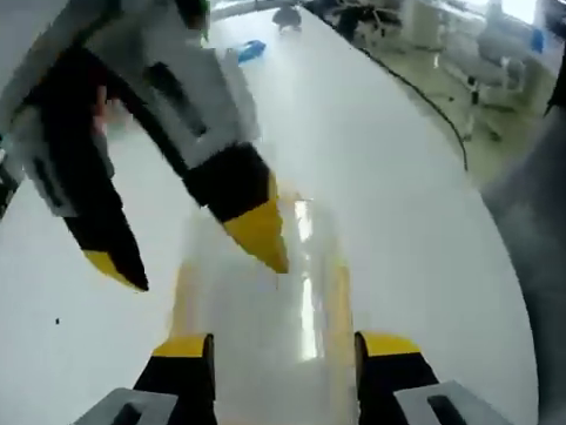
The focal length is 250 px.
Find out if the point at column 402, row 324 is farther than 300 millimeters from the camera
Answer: Nope
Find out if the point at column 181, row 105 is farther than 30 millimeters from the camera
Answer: Yep
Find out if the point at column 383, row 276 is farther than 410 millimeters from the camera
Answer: Nope
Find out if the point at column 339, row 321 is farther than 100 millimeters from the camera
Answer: Yep
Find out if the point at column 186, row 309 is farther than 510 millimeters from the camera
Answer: Nope
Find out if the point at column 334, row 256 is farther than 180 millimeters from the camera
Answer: Yep
